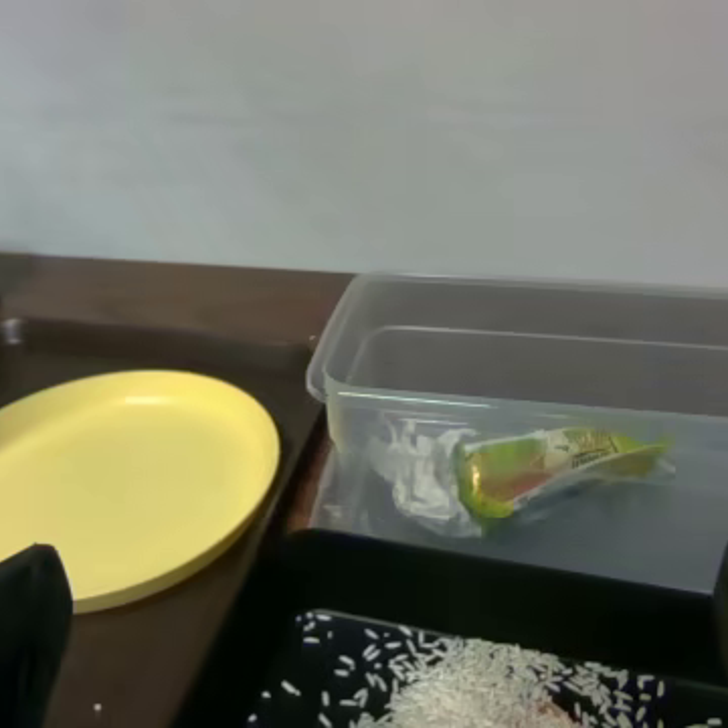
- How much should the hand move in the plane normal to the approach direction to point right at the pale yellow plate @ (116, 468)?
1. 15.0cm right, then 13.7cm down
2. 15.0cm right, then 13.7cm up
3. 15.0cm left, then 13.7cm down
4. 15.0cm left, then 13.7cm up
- 3. 15.0cm left, then 13.7cm down
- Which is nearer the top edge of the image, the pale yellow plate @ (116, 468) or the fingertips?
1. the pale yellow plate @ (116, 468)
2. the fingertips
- 1. the pale yellow plate @ (116, 468)
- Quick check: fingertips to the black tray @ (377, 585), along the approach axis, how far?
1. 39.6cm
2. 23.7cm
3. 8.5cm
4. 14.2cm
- 4. 14.2cm
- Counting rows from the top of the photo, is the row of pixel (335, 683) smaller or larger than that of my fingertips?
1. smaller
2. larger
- 2. larger
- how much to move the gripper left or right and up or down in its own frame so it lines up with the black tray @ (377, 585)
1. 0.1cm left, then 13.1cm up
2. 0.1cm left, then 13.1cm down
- 2. 0.1cm left, then 13.1cm down
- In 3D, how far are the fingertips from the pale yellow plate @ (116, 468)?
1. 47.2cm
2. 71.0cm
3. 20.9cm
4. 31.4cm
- 4. 31.4cm
